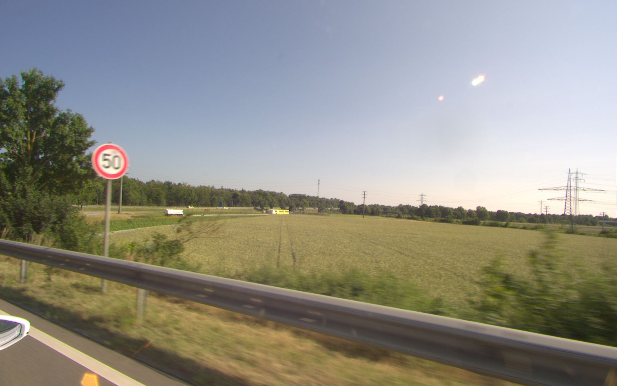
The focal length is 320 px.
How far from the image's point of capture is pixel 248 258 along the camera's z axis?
25.2 metres

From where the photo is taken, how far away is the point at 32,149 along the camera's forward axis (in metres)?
14.1

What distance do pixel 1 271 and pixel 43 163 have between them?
987 centimetres

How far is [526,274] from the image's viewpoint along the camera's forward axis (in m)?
21.8

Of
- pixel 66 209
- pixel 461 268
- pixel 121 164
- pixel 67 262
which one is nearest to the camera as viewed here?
pixel 67 262

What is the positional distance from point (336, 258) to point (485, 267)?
38.3 feet

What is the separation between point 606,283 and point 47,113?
33.5 metres

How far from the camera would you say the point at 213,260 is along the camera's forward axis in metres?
23.7

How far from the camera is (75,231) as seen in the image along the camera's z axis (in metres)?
11.2

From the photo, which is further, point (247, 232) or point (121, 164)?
point (247, 232)

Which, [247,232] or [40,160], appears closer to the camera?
[40,160]

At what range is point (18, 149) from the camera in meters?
14.2

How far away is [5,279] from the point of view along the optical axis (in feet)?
19.7

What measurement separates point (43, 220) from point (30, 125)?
15.0 feet

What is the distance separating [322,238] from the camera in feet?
141

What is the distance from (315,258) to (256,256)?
4.94m

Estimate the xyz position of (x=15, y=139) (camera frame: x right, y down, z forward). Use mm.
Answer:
(-12515, -2432, 13451)

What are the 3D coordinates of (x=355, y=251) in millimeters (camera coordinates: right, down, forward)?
(4743, 5086, 31775)

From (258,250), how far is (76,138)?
1812 cm

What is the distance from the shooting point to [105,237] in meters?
12.7

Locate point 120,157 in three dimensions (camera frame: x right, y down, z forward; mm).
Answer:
(-3386, -716, 5688)

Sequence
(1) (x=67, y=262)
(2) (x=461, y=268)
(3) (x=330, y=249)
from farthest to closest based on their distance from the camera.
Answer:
(3) (x=330, y=249) → (2) (x=461, y=268) → (1) (x=67, y=262)

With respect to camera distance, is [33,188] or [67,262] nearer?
[67,262]
